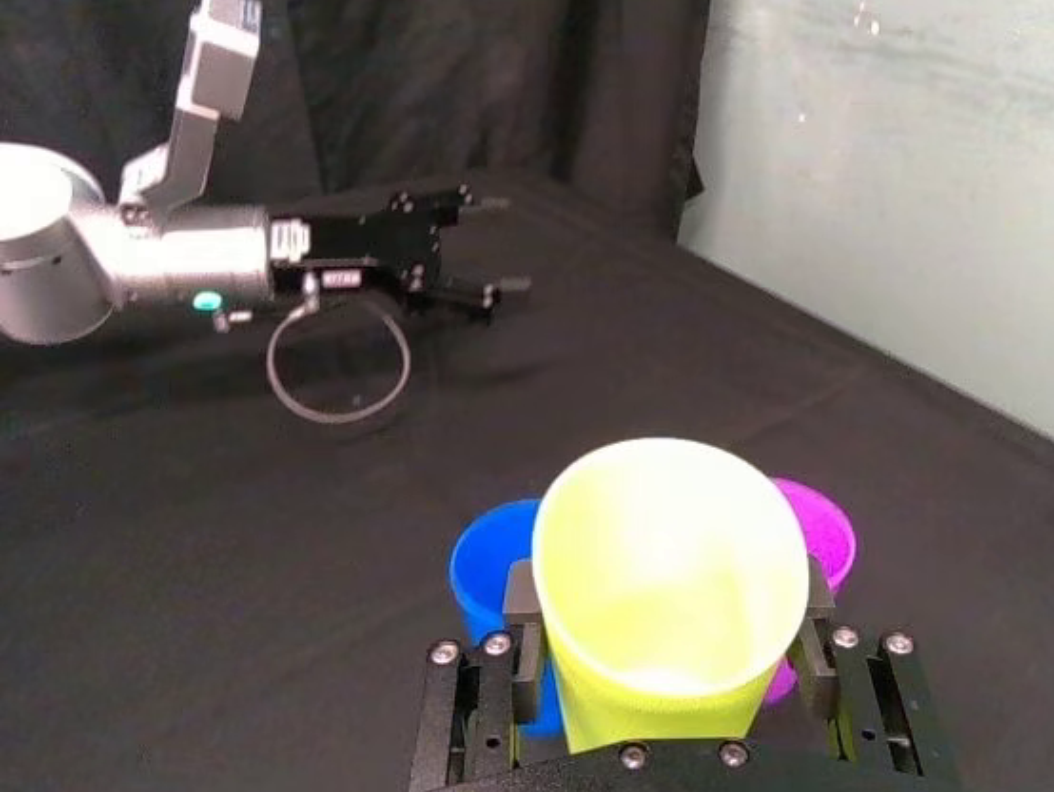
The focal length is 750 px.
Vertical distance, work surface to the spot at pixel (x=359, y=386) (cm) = 0.0
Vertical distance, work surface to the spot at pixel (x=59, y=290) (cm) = 11.0
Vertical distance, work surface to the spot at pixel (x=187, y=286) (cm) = 10.6
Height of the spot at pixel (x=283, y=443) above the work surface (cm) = 0.0
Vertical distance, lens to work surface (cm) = 29.2
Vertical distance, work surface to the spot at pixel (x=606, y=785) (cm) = 19.1
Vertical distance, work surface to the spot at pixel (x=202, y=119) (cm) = 19.9
